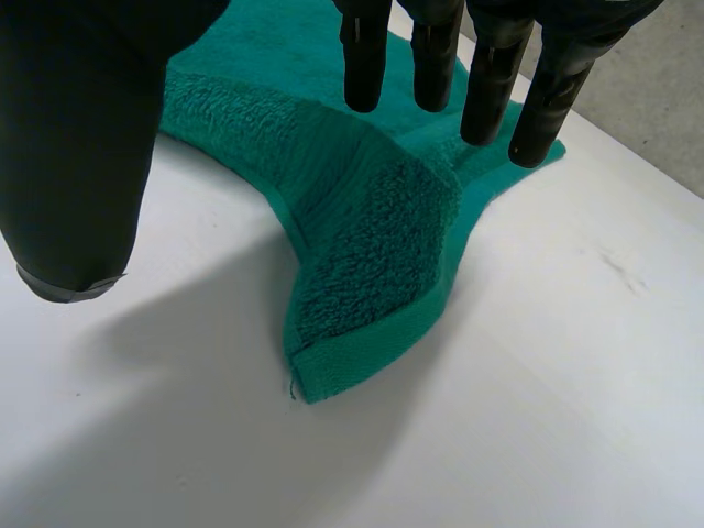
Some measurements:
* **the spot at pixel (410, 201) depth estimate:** 166 millimeters
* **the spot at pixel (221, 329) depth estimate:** 148 millimeters
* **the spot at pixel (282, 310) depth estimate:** 163 millimeters
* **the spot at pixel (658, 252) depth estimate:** 355 millimeters
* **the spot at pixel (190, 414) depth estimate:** 126 millimeters
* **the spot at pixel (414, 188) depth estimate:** 167 millimeters
